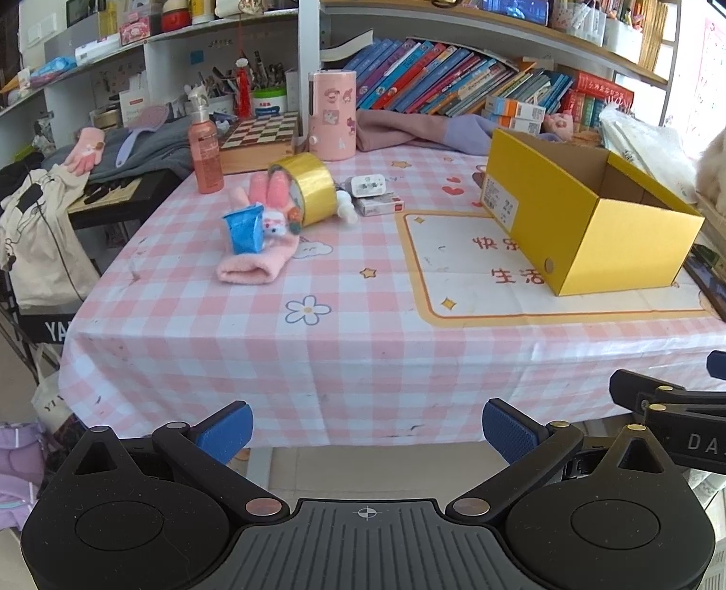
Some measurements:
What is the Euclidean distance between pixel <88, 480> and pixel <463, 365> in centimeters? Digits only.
28.8

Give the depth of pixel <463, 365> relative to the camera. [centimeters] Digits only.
29.8

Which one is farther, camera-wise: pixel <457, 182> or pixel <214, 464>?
pixel <457, 182>

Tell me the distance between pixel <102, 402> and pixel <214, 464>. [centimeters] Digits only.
40.6

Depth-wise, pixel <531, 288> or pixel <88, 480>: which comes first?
pixel <88, 480>

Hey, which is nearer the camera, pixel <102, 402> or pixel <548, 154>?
pixel <102, 402>

